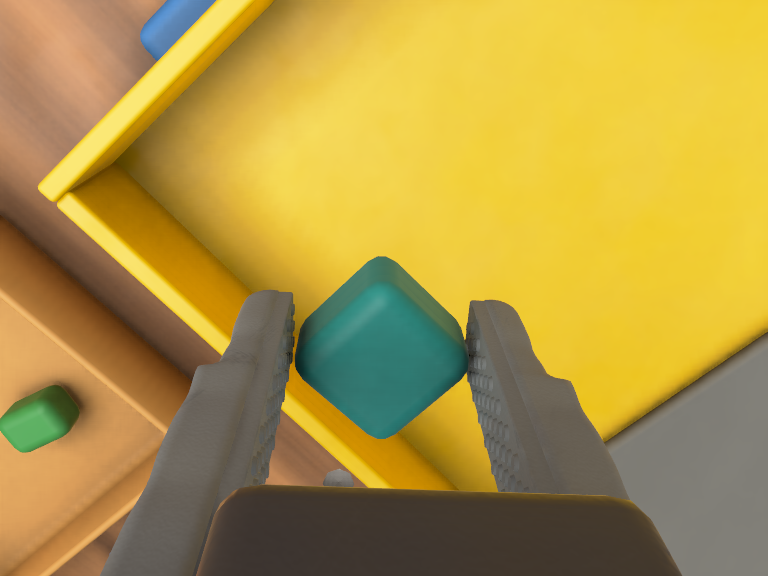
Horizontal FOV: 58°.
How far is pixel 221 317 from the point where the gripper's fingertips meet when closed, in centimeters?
11.0

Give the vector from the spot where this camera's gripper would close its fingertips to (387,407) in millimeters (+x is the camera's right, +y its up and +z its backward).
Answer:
(2, -16, 19)

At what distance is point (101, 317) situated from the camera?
311mm

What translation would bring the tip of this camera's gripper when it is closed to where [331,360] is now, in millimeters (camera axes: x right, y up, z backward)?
(-10, -6, 24)

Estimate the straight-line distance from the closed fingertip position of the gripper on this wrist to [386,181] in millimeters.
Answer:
124

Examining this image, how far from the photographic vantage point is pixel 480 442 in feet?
1.086

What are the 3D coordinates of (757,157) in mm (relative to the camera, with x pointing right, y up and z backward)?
(152, 53, -280)

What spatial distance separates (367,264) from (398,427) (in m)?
0.037

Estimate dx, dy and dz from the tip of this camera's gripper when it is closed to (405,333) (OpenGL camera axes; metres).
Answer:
(0.005, 0.000, 0.026)

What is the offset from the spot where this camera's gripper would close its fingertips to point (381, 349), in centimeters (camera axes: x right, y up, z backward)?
(0.0, -0.3, 2.4)

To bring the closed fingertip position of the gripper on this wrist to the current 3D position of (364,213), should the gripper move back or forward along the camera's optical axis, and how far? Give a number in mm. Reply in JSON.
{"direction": "forward", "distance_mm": 118}

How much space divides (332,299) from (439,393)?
0.032 m

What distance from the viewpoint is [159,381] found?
314 mm

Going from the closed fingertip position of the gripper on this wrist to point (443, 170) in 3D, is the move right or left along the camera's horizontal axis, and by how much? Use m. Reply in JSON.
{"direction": "right", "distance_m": 0.025}

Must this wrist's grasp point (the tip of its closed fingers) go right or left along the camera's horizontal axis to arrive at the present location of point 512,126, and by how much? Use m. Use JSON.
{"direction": "right", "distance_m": 0.052}

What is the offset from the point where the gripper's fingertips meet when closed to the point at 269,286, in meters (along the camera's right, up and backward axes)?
(-0.048, 0.010, -0.129)

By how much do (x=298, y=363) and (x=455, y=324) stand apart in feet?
0.122

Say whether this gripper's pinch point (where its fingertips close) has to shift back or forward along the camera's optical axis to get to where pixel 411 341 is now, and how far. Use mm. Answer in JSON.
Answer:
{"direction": "back", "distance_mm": 25}

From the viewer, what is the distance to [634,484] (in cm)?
33.2

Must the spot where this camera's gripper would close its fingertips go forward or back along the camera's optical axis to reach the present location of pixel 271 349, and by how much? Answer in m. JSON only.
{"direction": "back", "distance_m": 0.032}
